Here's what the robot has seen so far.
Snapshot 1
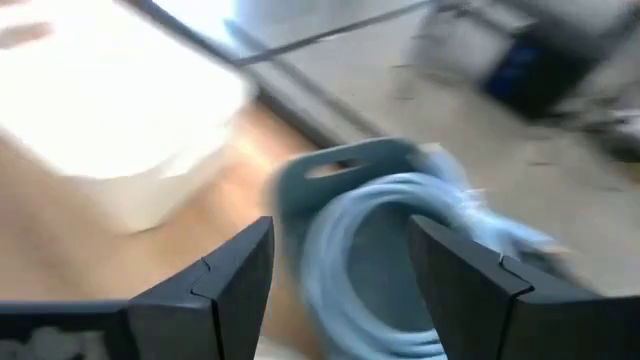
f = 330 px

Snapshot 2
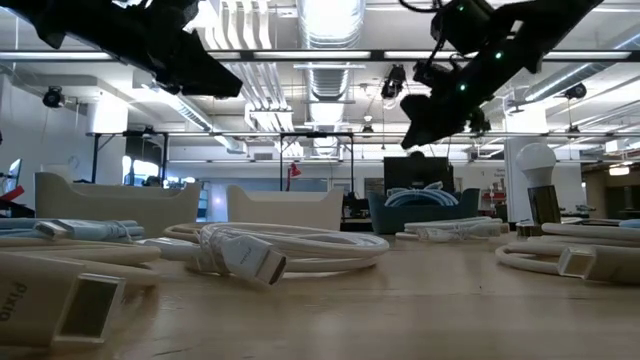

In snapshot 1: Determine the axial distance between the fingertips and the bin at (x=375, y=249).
0.149 m from the fingertips.
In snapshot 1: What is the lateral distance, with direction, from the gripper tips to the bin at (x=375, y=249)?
0.039 m right, approximately.
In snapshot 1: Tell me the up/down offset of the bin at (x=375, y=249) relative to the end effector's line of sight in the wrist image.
A correction of 0.103 m down.
